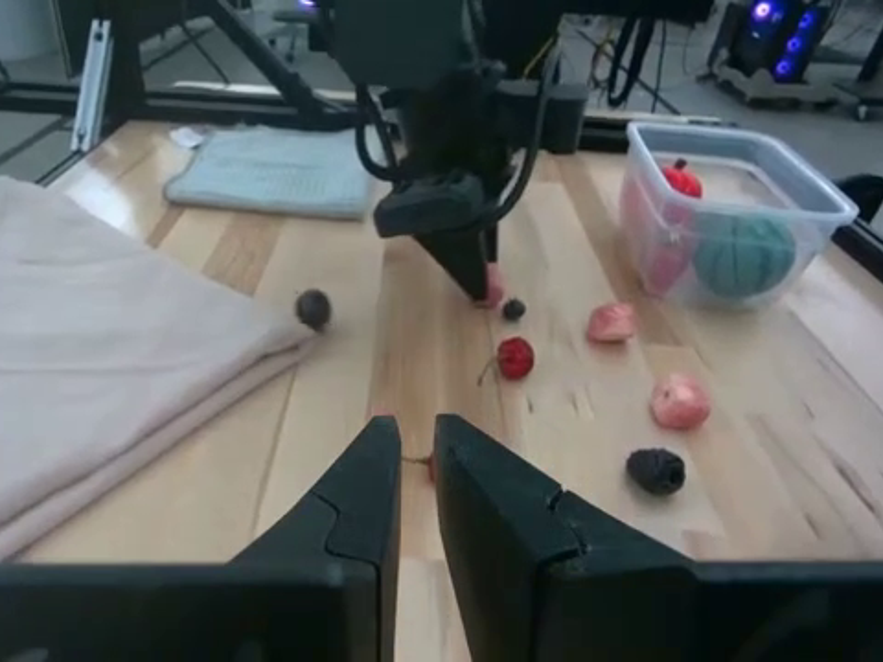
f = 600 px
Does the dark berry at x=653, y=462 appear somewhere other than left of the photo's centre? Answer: yes
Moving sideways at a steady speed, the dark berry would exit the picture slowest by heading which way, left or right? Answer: left
